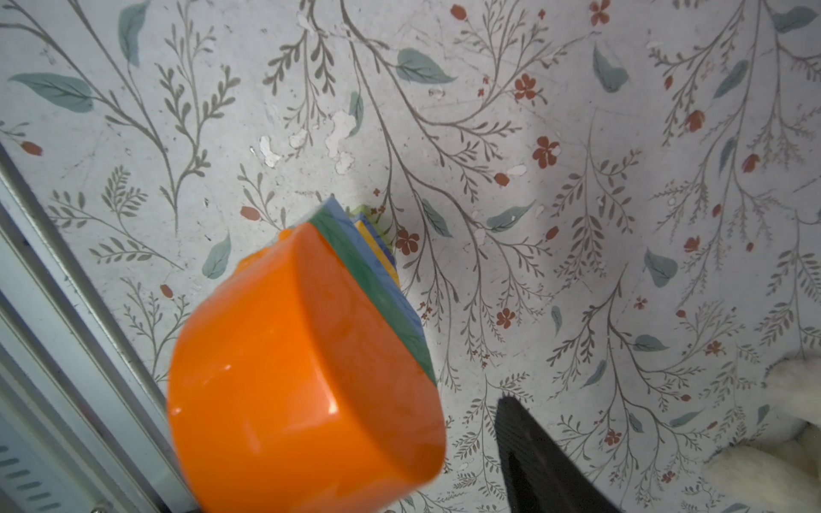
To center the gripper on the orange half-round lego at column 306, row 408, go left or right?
left
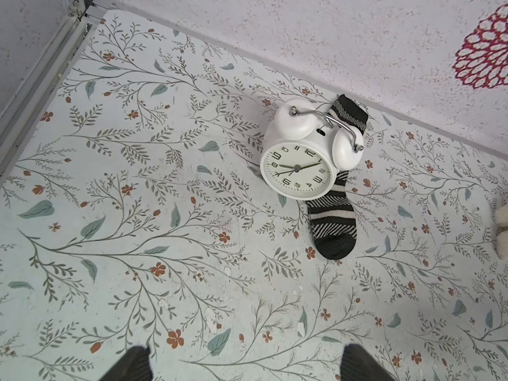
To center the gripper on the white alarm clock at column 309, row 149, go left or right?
right
